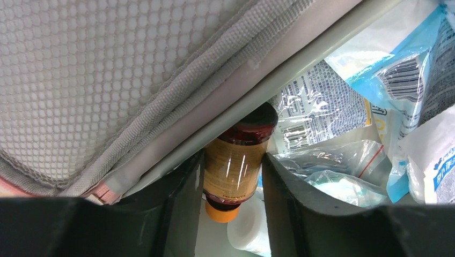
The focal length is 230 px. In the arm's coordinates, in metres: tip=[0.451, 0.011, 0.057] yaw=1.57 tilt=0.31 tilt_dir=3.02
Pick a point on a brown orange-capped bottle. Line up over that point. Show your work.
Brown orange-capped bottle: at (236, 151)
Spot straight below the gripper: (231, 158)
Gap right in the image ~ 0.001 m
Gap up in the image ~ 0.019 m
Image right, in the arm's axes = (cos(yaw), sin(yaw)) = (cos(1.57), sin(1.57)) = (0.001, 1.000)
Image up, in the arm's axes = (-sin(yaw), cos(yaw)) = (-1.000, 0.001)
Move = gap right * image right + gap up * image up = 0.001 * (0.001, 1.000) + 0.019 * (-1.000, 0.001) = (-0.019, 0.001) m
Goal = tip + move = (0.451, 0.011) + (-0.019, 0.001) = (0.432, 0.012) m
Distance to move = sqrt((-0.019)**2 + 0.001**2) = 0.019 m
Already lined up (within 0.02 m)? 0.019 < 0.02, so yes
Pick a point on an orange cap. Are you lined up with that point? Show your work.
Orange cap: at (221, 217)
Spot straight below the gripper: (231, 158)
Gap right in the image ~ -0.007 m
Gap up in the image ~ -0.039 m
Image right, in the arm's axes = (cos(yaw), sin(yaw)) = (cos(1.57), sin(1.57)) = (0.001, 1.000)
Image up, in the arm's axes = (-sin(yaw), cos(yaw)) = (-1.000, 0.001)
Move = gap right * image right + gap up * image up = -0.007 * (0.001, 1.000) + (-0.039) * (-1.000, 0.001) = (0.039, -0.007) m
Goal = tip + move = (0.451, 0.011) + (0.039, -0.007) = (0.490, 0.004) m
Distance to move = sqrt(0.039**2 + (-0.007)**2) = 0.040 m
Lined up (within 0.02 m)? 0.040 >= 0.02, so no
